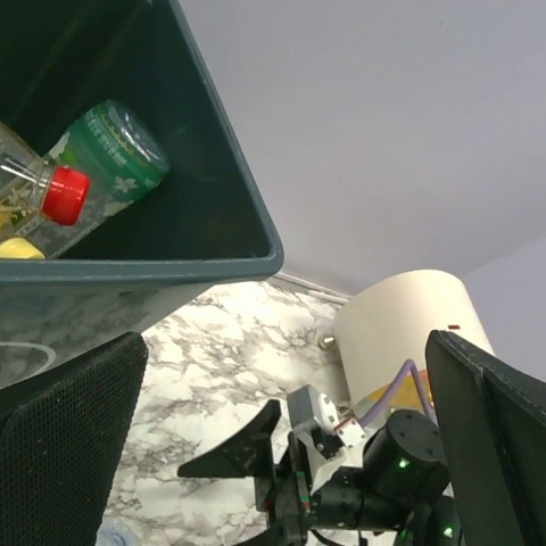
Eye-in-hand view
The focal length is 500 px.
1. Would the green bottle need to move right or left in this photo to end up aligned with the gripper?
right
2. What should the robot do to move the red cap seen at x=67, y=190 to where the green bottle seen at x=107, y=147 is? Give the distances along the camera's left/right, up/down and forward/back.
right: 10mm, up: 33mm, forward: 31mm
